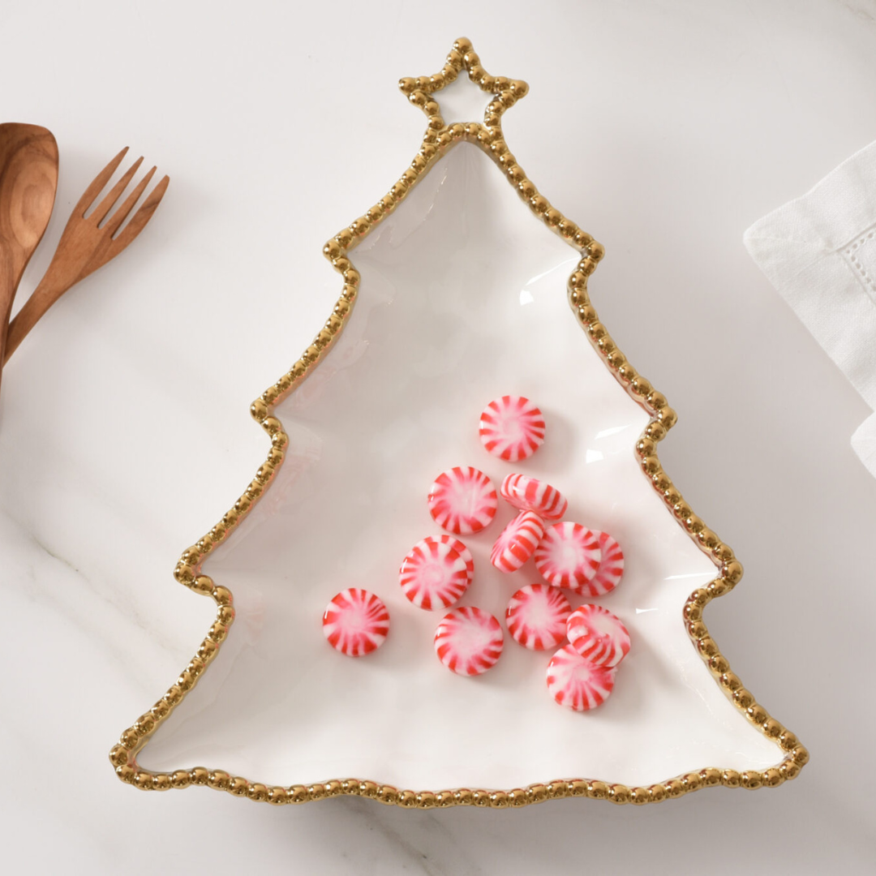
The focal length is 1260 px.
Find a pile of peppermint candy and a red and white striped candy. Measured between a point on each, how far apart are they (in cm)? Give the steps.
Pile of peppermint candy: pixel (509, 553), depth ~ 44.5 cm
Red and white striped candy: pixel (436, 572), depth ~ 44.9 cm
Offset across the image ~ 2.7 cm
Depth offset = 44.9 - 44.5 = 0.4 cm
Total distance = sqrt(offset across the image**2 + depth offset**2) = sqrt(2.7**2 + 0.4**2) = 2.7 cm
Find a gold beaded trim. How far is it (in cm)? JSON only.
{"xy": [646, 453], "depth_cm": 44.1}
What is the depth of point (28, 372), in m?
0.489
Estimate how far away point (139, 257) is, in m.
0.496
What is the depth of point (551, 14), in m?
0.513
